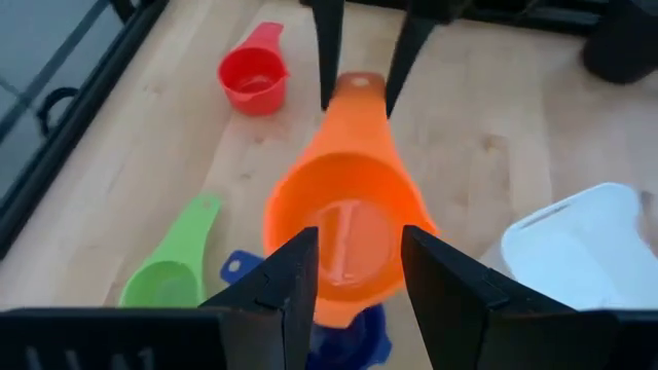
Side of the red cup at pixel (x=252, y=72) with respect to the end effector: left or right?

left

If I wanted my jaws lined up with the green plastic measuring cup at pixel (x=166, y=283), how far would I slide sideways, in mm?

160 mm left

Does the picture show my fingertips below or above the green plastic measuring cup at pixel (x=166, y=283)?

above

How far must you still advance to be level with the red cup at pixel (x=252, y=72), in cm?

about 32.5 cm

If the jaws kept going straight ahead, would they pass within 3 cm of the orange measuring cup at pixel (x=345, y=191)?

yes

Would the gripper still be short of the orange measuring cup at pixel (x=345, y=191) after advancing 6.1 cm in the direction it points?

yes

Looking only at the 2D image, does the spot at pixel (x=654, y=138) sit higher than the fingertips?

yes

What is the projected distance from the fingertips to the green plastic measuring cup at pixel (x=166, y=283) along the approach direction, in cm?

about 15.4 cm

